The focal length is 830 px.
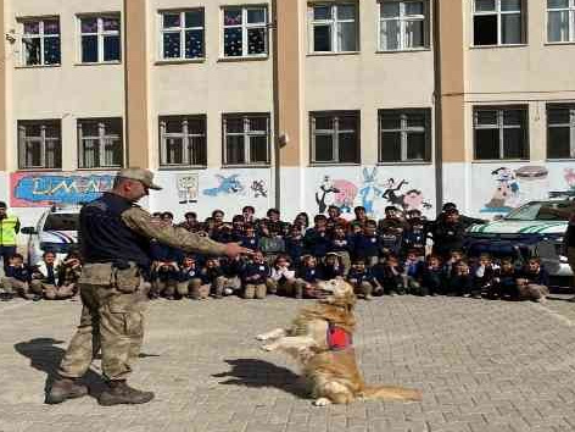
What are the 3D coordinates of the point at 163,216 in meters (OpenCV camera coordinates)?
(-2.37, 0.01, 15.86)

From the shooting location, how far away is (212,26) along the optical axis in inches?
998

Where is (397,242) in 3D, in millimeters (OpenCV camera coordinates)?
(2020, 480, 15312)

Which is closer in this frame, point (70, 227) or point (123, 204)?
point (123, 204)

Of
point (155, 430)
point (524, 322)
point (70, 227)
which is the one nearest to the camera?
point (155, 430)

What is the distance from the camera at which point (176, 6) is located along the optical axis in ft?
84.3

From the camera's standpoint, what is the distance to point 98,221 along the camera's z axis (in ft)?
21.5

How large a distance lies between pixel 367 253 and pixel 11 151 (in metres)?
15.5

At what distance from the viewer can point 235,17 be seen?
25479 millimetres

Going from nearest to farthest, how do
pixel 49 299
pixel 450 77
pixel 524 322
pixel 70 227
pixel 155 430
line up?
pixel 155 430 → pixel 524 322 → pixel 49 299 → pixel 70 227 → pixel 450 77

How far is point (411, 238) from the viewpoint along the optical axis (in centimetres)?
1547

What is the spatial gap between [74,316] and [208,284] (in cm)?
303

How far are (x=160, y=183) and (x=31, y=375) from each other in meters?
18.2

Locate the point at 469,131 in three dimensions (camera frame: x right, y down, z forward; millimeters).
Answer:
(5230, -2433, 24063)

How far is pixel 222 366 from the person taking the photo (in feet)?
26.8

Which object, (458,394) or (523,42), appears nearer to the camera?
(458,394)

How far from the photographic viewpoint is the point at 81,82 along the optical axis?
25813 mm

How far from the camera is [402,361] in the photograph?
27.7 ft

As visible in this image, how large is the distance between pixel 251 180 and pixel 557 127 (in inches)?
352

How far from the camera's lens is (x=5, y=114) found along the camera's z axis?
26.0m

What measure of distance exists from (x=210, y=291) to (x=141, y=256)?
8101mm

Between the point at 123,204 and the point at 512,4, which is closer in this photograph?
the point at 123,204

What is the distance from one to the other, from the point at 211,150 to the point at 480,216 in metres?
8.19
